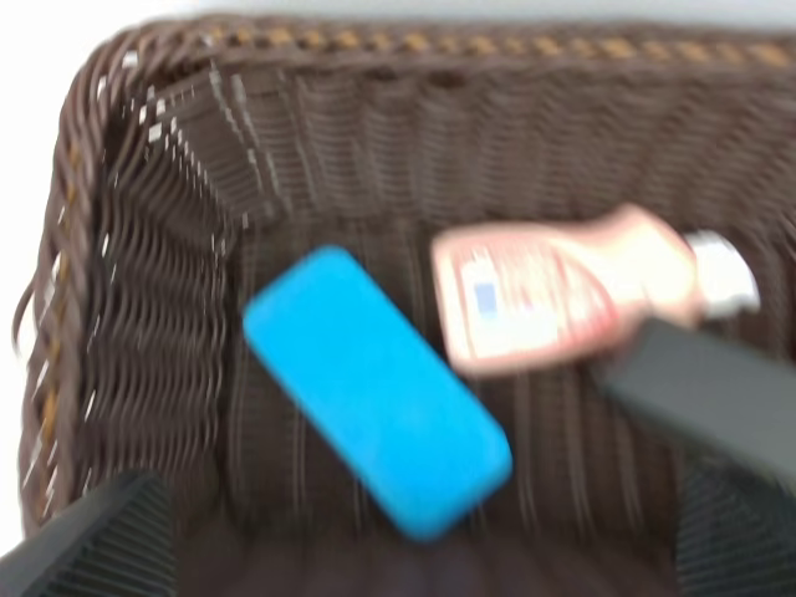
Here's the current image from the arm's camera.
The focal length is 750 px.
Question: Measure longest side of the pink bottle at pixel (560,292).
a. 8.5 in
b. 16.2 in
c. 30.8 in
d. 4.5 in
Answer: d.

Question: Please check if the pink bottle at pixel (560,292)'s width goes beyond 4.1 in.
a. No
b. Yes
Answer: a.

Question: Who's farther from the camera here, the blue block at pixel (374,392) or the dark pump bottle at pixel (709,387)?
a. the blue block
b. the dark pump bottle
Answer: a.

